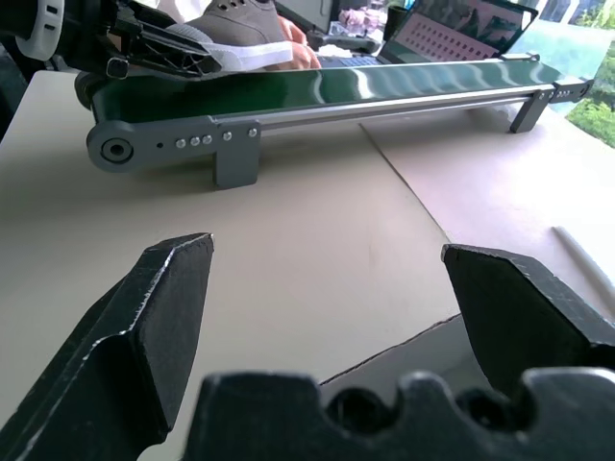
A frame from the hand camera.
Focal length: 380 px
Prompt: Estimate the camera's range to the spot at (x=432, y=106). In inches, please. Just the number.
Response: 15.7

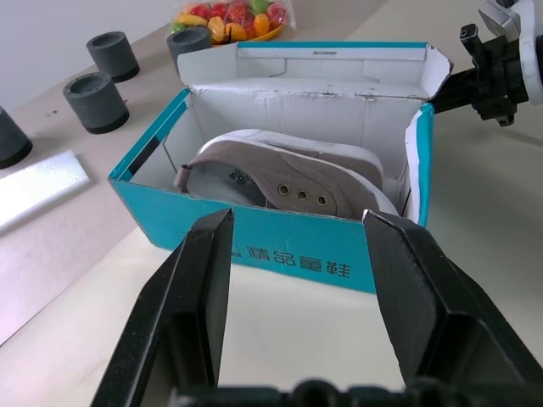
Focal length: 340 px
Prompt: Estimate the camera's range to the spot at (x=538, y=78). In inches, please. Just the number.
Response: 9.4

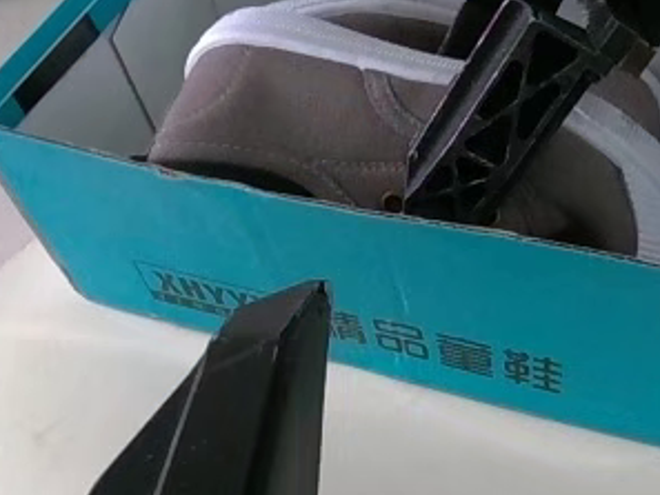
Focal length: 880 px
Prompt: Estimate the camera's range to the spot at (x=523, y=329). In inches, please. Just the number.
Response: 8.7

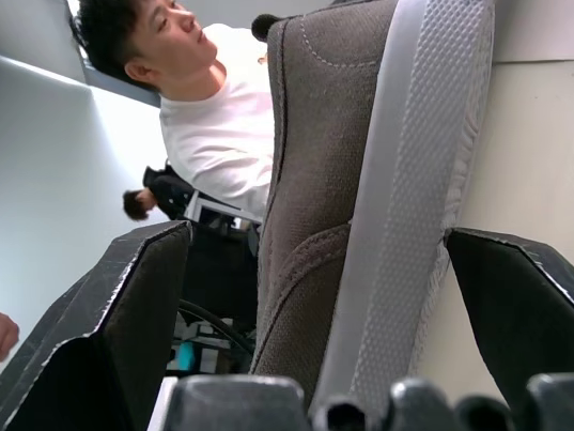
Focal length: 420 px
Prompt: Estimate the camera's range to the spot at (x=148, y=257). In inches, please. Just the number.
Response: 2.9

